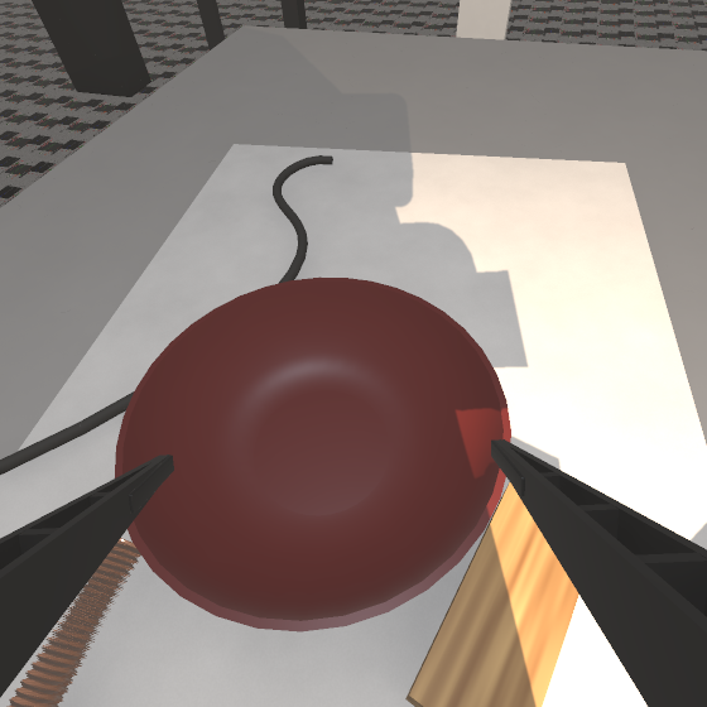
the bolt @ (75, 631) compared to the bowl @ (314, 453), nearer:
bolt
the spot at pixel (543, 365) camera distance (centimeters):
25.1
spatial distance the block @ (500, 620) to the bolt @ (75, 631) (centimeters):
14.7
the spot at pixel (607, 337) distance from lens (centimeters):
26.1
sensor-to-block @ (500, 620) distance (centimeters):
14.7
